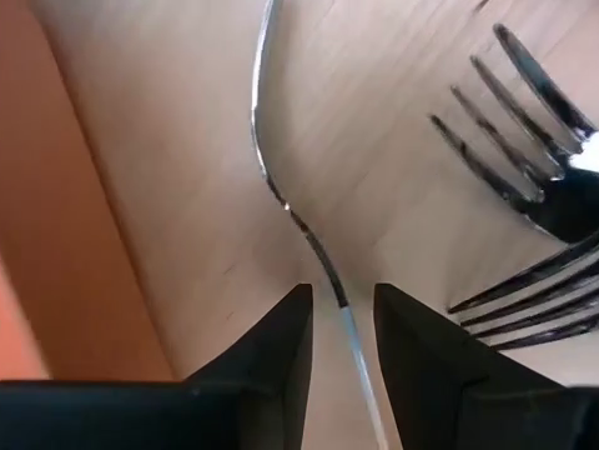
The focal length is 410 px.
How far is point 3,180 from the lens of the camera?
0.07 meters

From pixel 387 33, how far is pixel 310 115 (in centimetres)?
2.7

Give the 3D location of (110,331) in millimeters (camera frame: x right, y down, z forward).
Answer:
(-44, 25, 94)

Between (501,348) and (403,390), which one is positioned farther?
(501,348)

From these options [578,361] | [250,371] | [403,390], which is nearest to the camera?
[250,371]

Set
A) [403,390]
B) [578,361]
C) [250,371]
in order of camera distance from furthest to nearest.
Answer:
[578,361] → [403,390] → [250,371]

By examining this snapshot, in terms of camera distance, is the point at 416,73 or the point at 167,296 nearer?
the point at 416,73

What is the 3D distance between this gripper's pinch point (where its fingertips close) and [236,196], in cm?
4.0

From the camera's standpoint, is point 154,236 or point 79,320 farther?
point 154,236

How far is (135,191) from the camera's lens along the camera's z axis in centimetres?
11.3

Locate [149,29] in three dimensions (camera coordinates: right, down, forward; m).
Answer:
(-0.038, -0.049, 0.102)

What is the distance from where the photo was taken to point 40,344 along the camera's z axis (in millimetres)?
71

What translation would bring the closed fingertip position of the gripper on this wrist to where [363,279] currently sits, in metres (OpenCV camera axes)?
(0.006, -0.005, 0.002)

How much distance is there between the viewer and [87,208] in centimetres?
9.9

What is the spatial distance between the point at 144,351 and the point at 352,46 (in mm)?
94

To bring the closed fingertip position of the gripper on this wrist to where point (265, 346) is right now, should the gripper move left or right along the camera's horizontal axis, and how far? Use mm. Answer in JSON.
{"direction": "left", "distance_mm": 17}

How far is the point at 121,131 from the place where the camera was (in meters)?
0.11

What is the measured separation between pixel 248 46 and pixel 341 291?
6.9cm

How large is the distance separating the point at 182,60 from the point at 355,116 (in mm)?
46

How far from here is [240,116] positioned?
0.345ft

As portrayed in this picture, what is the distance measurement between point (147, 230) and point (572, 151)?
0.11 m

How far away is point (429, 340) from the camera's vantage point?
72 mm

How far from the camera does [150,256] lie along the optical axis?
4.61 inches

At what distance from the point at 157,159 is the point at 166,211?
0.57 inches

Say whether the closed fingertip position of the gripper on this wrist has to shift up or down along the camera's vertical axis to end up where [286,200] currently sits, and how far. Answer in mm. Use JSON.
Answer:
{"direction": "up", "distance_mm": 27}

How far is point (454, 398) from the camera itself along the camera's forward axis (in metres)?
0.06

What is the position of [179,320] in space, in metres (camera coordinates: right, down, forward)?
(-0.036, 0.029, 0.121)
